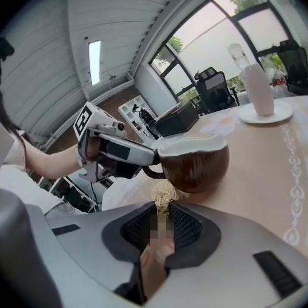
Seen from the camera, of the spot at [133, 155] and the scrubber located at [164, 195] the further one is the spot at [133, 155].
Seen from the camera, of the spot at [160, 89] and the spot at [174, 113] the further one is the spot at [160, 89].
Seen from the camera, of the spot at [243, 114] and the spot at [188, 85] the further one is the spot at [188, 85].
